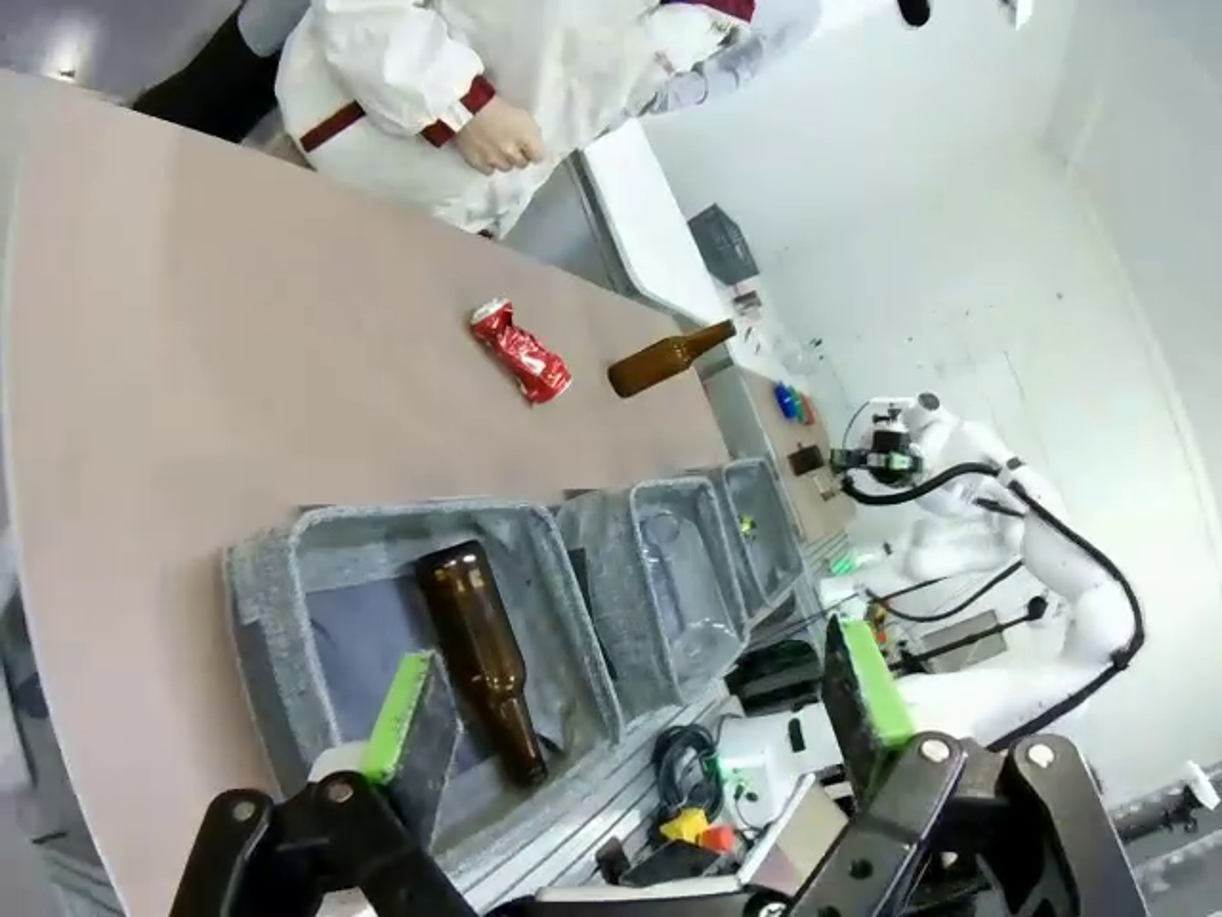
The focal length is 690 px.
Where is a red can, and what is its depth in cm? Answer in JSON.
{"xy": [522, 352], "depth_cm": 73.4}
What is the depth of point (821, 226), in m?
3.546
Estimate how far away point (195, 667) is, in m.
0.338
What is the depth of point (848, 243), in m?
3.610
